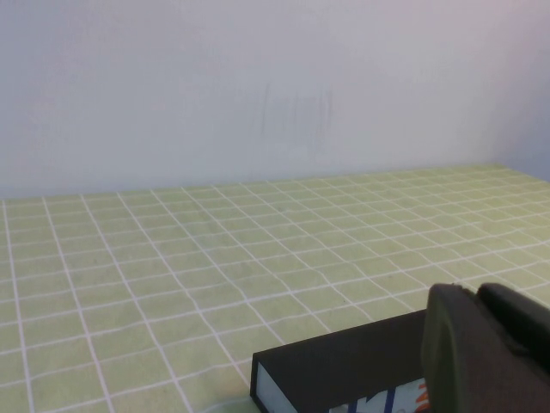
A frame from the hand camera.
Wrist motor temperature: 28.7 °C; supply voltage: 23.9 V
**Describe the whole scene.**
A pale greenish-yellow surface with a grid of white lines stretches back to a plain, pale wall. At the lower right, a black box with some lettering on its side sits partly out of view. Dark gripper fingers are in front of it at the corner of the picture.

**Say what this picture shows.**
It shows a black box next to dark gripper fingers on a pale surface with a grid pattern, with a plain wall behind.

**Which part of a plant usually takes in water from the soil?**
The roots usually take in water from the soil.

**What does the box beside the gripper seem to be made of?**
Probably cardboard

**depth check: the surface at (x=202, y=267) beyond the surface at (x=386, y=26)?**
No

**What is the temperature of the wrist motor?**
The wrist motor temperature is 28.7 °C.

